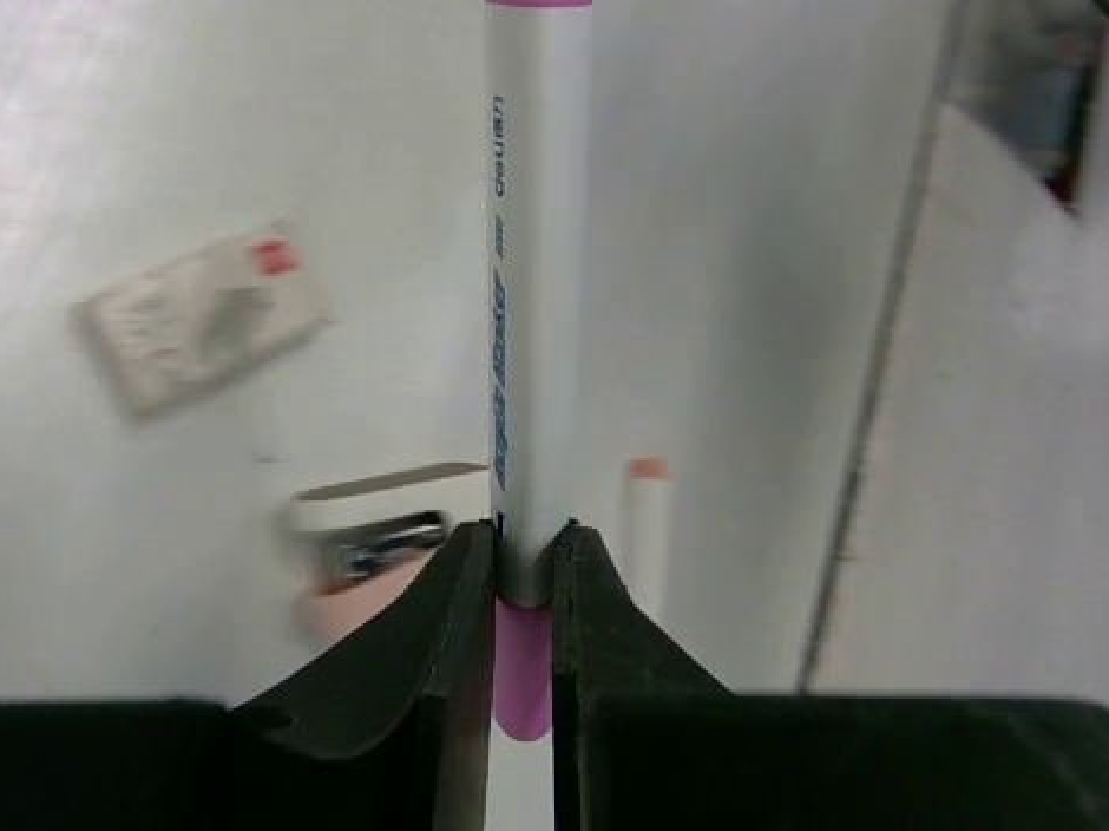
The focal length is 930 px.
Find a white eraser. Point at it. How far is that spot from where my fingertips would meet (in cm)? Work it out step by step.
Where the fingertips would meet: at (521, 550), depth ≈ 14.9 cm
White eraser: at (194, 322), depth ≈ 22.9 cm
Forward = object depth - fingertip depth = 22.9 - 14.9 = 8.0 cm
Right of the fingertips ≈ -8.5 cm
Down from the fingertips ≈ -4.7 cm
Distance = √(forward² + right² + down²) = √(8.0² + (-8.5)² + (-4.7)²) = 12.6 cm
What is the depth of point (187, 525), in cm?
24.2
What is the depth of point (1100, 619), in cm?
51.2
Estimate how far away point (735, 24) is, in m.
0.352
